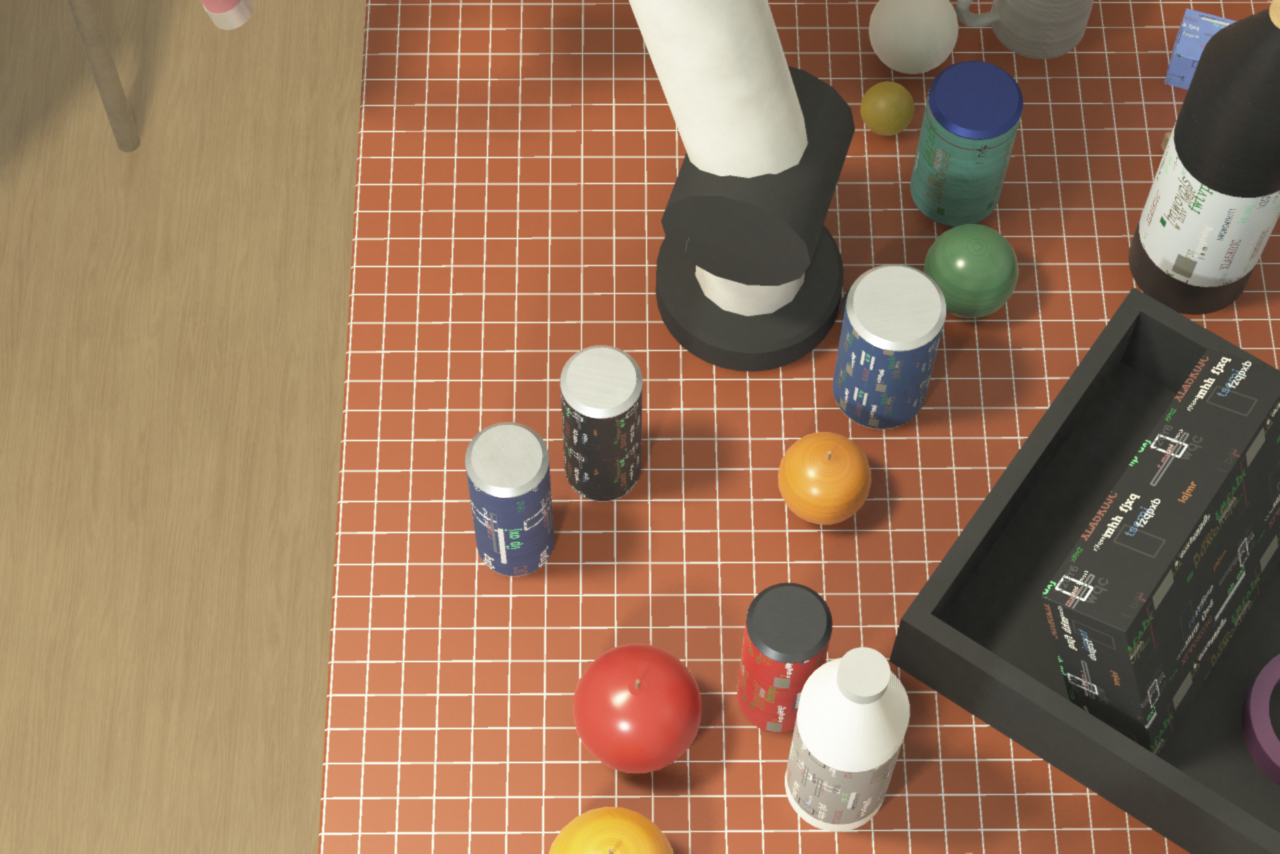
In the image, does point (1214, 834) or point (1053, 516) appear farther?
point (1053, 516)

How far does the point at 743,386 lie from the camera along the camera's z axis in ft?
5.36

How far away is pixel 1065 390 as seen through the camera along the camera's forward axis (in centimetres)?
155.0

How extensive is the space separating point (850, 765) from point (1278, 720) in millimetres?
331

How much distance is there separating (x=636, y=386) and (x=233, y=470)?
121.7cm

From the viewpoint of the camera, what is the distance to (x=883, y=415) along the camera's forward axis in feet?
5.24

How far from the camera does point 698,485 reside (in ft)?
5.25

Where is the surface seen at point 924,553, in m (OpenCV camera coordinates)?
(0.194, 0.086, 1.577)

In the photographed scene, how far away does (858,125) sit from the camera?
1736mm

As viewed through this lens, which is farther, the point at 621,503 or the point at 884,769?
the point at 621,503

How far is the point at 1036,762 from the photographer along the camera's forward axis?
1.51 metres

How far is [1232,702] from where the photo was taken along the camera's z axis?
1527mm

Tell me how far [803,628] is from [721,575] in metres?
0.17

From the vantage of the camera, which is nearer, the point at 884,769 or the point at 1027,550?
the point at 884,769

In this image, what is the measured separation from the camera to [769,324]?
1.62 meters

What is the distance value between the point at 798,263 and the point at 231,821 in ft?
3.87

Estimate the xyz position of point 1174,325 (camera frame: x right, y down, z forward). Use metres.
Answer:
(0.364, -0.069, 1.574)
